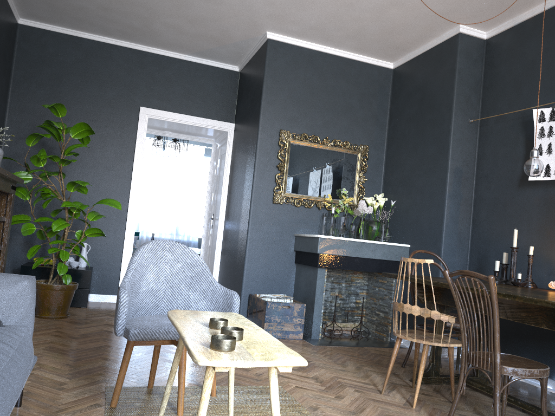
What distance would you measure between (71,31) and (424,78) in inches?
153

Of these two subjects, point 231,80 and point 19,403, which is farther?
point 231,80

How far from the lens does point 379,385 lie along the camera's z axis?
10.2 ft

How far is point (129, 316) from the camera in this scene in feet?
7.94

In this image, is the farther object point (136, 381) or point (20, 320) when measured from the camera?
point (136, 381)

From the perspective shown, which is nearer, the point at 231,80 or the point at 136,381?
the point at 136,381

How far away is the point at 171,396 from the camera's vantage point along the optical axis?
252 cm

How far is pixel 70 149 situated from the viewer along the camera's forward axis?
4356mm

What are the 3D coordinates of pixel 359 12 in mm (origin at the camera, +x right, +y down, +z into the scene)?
(737, -1834, 4341)

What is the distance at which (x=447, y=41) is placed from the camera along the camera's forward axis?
4.57 m

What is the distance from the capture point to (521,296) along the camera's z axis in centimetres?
227

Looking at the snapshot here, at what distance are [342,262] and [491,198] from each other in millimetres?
1432

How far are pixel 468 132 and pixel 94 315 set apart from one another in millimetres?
3886

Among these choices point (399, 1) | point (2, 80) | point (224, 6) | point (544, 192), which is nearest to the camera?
point (544, 192)

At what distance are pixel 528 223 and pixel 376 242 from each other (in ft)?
4.39

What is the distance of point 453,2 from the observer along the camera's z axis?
13.2ft

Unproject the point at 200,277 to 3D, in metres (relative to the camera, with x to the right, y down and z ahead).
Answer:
(-0.43, 0.34, 2.68)

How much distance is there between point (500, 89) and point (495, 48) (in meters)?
0.43

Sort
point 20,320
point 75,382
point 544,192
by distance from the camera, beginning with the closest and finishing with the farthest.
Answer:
1. point 20,320
2. point 75,382
3. point 544,192

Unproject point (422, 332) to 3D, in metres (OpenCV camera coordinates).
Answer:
(0.94, 0.76, 3.12)

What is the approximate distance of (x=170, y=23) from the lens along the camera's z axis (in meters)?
4.95

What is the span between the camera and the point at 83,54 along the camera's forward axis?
17.8 feet

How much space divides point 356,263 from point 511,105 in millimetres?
1940
